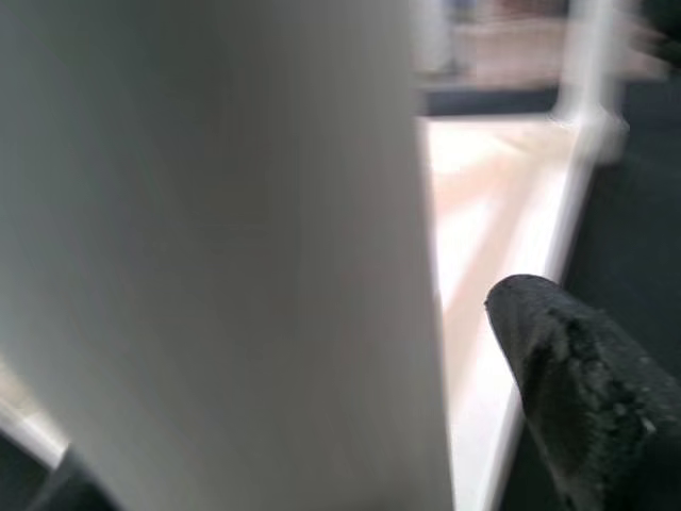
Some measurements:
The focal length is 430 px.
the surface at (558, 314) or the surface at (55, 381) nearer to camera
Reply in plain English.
The surface at (55, 381), by the look of it.
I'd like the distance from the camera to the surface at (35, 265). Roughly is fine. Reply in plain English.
2 inches, roughly.
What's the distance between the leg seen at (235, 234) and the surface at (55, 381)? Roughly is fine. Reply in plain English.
I get 1 inch.
